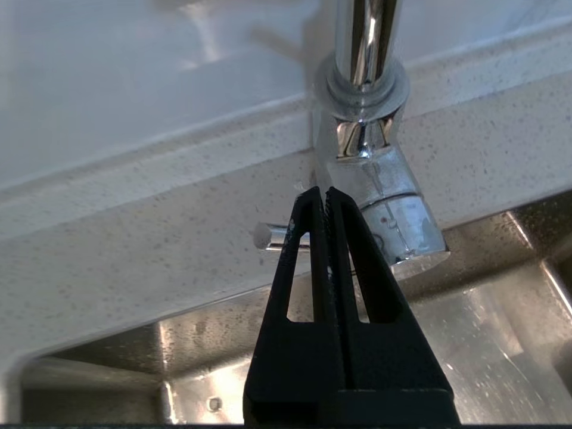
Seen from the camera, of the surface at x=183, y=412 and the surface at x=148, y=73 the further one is the surface at x=183, y=412.
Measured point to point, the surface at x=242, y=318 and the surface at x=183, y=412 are 192mm apart.
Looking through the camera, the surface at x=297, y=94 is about 263mm away.
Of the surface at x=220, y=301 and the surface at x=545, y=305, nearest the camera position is the surface at x=220, y=301.
